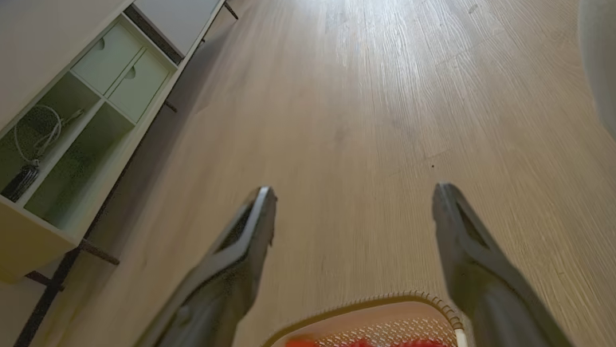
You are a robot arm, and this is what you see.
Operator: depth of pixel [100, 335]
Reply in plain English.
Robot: Maybe 1.16 m.
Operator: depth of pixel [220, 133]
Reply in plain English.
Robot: Maybe 1.51 m.
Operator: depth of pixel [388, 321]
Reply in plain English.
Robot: Maybe 0.45 m.
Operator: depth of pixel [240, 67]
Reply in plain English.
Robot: Maybe 1.86 m.
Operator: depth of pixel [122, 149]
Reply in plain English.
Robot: Maybe 1.49 m.
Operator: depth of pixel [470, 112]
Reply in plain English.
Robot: Maybe 0.77 m.
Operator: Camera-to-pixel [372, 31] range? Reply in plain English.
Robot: That's 1.26 m.
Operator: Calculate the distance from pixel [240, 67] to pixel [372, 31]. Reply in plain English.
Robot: It's about 0.81 m.
